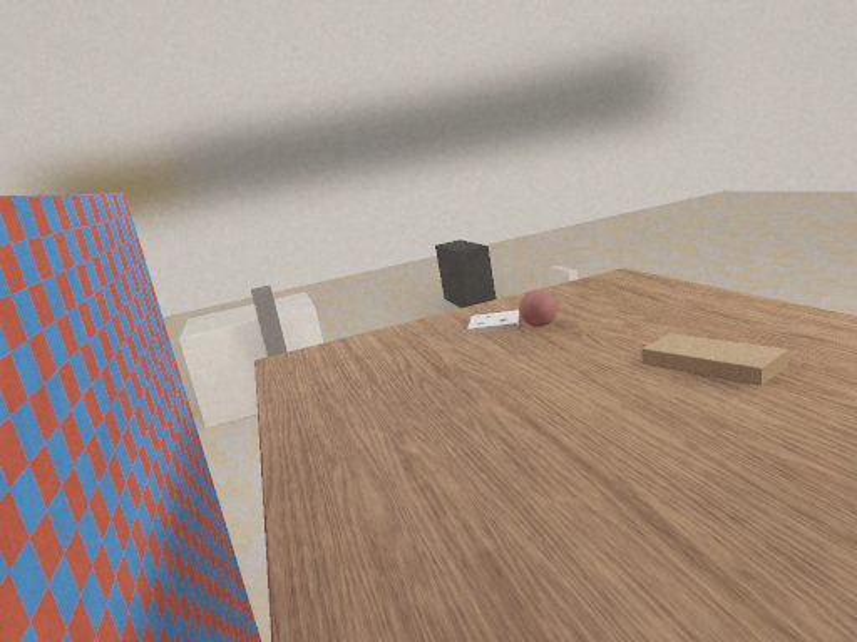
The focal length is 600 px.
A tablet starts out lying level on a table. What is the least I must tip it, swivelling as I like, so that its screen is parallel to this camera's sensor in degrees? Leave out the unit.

75

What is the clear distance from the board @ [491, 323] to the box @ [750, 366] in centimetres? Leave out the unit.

24.9

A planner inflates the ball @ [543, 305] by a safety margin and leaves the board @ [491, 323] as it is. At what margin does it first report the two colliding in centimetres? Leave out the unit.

1.1

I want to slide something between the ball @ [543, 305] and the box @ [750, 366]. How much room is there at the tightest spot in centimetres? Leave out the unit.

19.5

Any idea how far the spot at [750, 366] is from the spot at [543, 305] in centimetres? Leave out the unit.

33.2

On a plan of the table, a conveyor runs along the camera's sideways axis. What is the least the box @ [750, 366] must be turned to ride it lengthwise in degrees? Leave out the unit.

53

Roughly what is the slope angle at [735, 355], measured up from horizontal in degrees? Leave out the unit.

1

